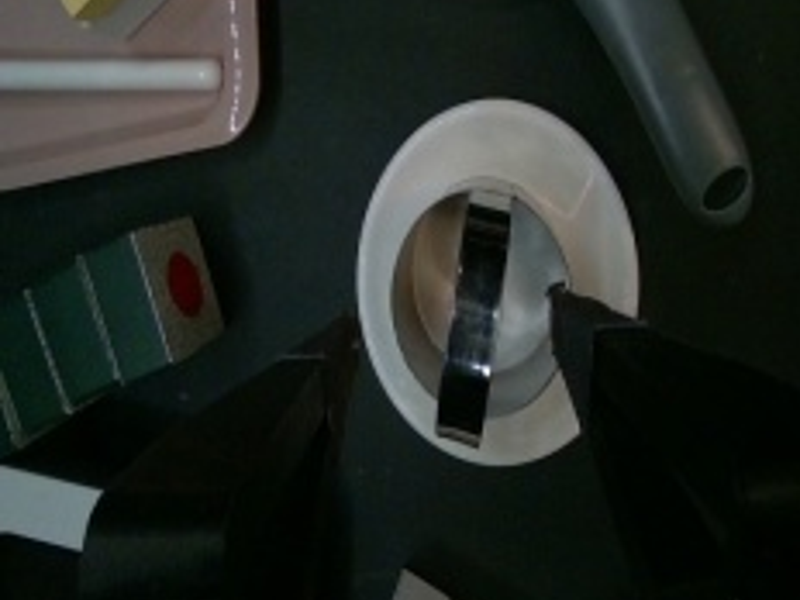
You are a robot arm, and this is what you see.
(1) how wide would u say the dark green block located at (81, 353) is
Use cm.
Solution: Looks like 2.0 cm.
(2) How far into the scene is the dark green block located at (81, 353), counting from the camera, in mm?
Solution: The dark green block located at (81, 353) sits about 191 mm away.
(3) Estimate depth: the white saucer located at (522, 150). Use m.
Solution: I'd say 0.194 m.
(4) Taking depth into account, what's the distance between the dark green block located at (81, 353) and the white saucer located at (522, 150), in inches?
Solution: Best guess: 6.6 in.
